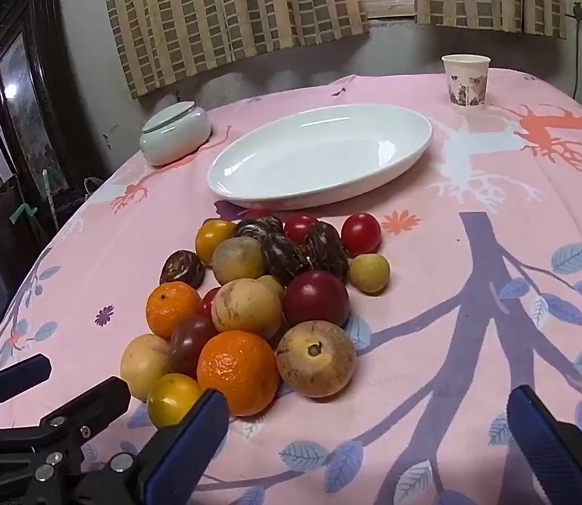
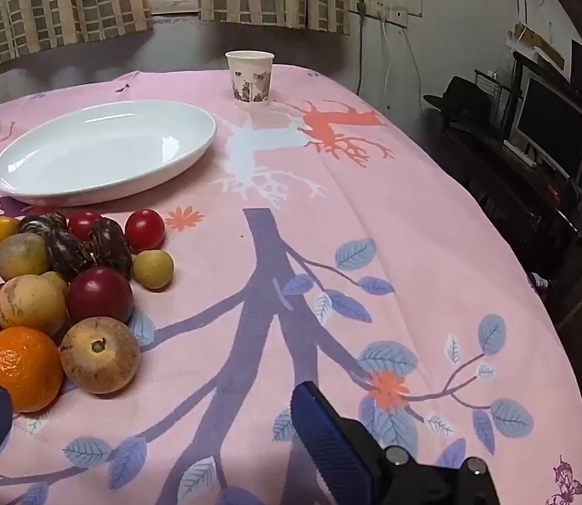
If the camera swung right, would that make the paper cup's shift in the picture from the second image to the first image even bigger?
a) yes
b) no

b)

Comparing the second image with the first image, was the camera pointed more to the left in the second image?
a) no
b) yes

a)

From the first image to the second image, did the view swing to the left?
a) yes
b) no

b)

